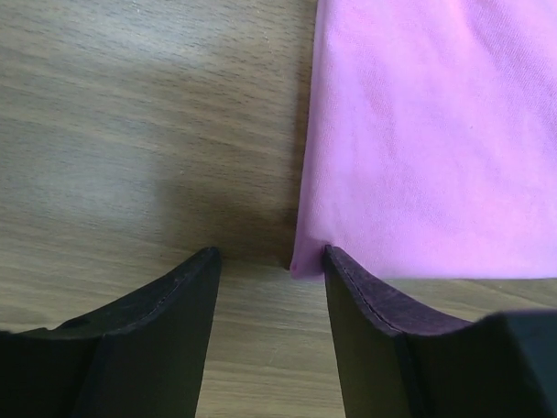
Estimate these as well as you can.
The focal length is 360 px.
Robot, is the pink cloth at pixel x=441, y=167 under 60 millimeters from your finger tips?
No
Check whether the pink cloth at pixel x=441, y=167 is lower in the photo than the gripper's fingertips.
No
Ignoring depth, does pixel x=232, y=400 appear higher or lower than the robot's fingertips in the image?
Lower
